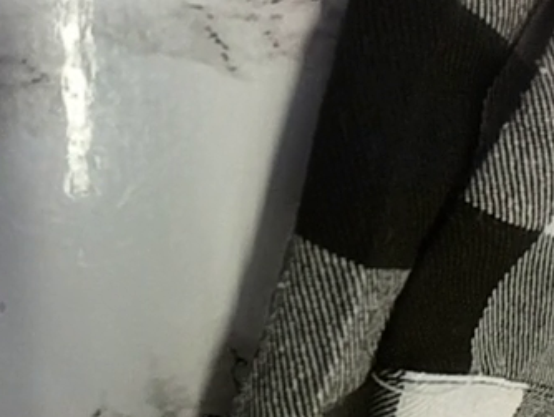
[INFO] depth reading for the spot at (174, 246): 79 millimetres.
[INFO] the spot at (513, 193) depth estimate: 84 millimetres.
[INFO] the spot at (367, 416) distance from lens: 95 millimetres.
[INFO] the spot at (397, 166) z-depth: 78 millimetres.
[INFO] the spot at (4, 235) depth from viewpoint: 66 millimetres.
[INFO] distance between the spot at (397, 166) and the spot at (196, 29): 34 millimetres.
